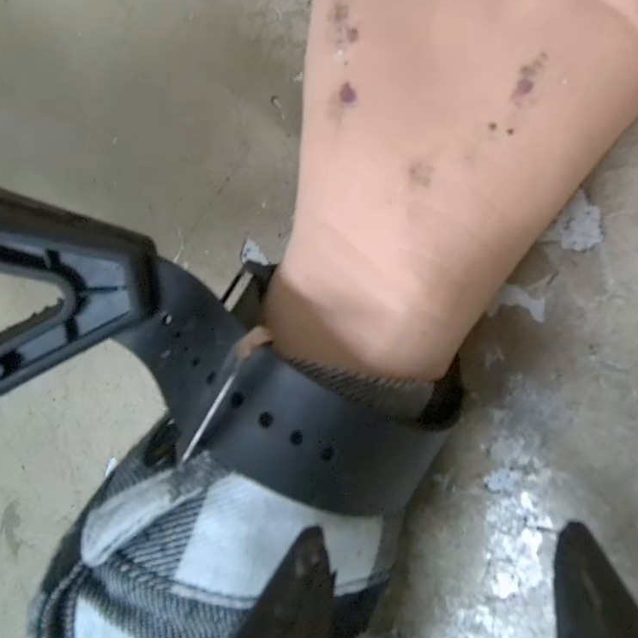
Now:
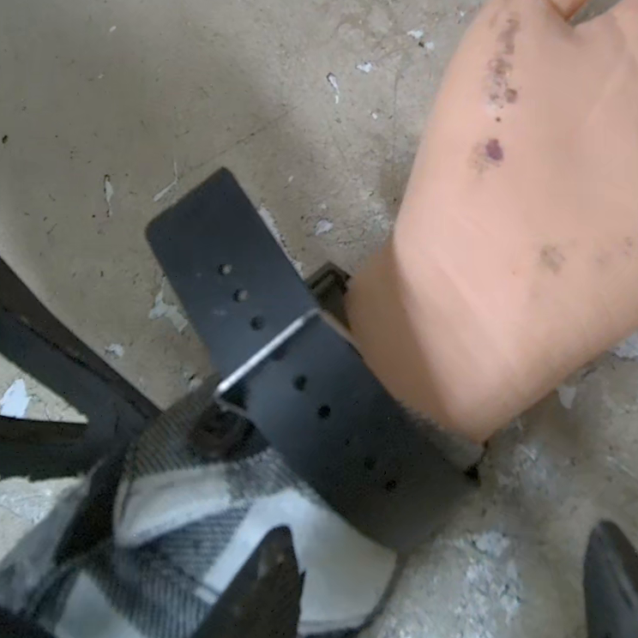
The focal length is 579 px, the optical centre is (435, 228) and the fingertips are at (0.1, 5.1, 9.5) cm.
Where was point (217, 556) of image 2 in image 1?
[182, 553]
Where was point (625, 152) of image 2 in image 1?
[477, 39]
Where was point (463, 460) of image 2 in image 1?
[405, 405]
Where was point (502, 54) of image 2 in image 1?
[338, 0]
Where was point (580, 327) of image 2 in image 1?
[467, 231]
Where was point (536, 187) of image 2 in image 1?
[392, 112]
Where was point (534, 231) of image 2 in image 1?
[399, 155]
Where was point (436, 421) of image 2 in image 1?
[355, 372]
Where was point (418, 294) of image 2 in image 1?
[312, 257]
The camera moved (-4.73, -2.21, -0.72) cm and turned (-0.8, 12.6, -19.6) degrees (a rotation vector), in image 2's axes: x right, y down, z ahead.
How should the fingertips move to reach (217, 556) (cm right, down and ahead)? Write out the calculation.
Same point in image 1: (182, 553)
Lens distortion: small
With the camera's turn undone = (182, 553) rotated by (0.8, -12.6, 19.6) degrees = (-99, 450)
Shift in x = -99 - 217 = -316 px
Pixels from centre = -99 - 435 = -534 px
Depth = (focal length * move right - pixels from centre * move ahead) / shift = (579 * (-4.73) - (-534) * (-0.72)) / (-316) = (-2738.67 - 384.48) / (-316) = -3123.15 / (-316) = 9.9 cm
Right of the camera ~ -3.7 cm
Down from the camera ~ 5.2 cm
From the fingertips = (right, down, depth) - fingertips = (-3.7, 5.2, 9.9) - (0.1, 5.1, 9.5) = (-3.8, 0.1, 0.4) cm
Would closing now pinch that exact spot? maybe
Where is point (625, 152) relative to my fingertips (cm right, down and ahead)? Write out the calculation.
Same point in image 1: (477, 39)
Lens distortion: small
With the camera's turn undone = (477, 39) rotated by (0.8, -12.6, 19.6) degrees = (414, 34)
Shift in x = 414 - 625 = -211 px
Pixels from centre = 414 - 435 = -21 px
Depth = (focal length * move right - pixels from centre * move ahead) / shift = (579 * (-4.73) - (-21) * (-0.72)) / (-211) = (-2738.67 - 15.12) / (-211) = -2753.79 / (-211) = 13.1 cm
Right of the camera = (x - centre x) * depth / focal length = (625 - 435) * 13.1 / 579 = 4.3 cm
Down from the camera = (y - centre y) * depth / focal length = (152 - 228) * 13.1 / 579 = -1.7 cm
From the fingertips = (right, down, depth) - fingertips = (4.3, -1.7, 13.1) - (0.1, 5.1, 9.5) = (4.2, -6.8, 3.6) cm
Would closing now pinch that exact spot? no
